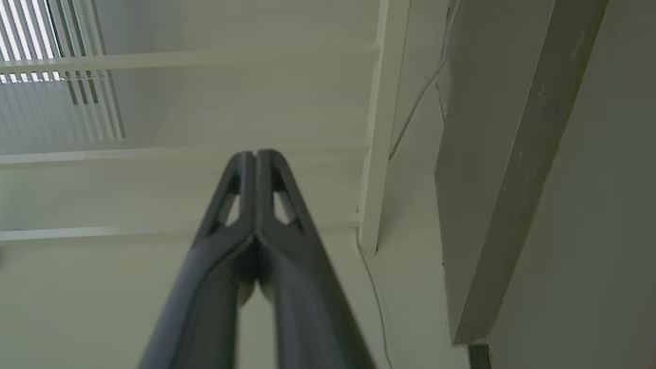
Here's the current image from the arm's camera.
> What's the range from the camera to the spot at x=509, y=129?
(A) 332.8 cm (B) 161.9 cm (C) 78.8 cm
C
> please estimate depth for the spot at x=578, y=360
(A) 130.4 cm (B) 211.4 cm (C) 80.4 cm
C
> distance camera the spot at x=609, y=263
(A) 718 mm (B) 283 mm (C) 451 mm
A
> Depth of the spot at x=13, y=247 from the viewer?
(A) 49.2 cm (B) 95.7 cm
B
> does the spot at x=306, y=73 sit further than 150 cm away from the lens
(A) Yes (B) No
B
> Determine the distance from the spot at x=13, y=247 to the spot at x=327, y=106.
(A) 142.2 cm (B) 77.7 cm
B
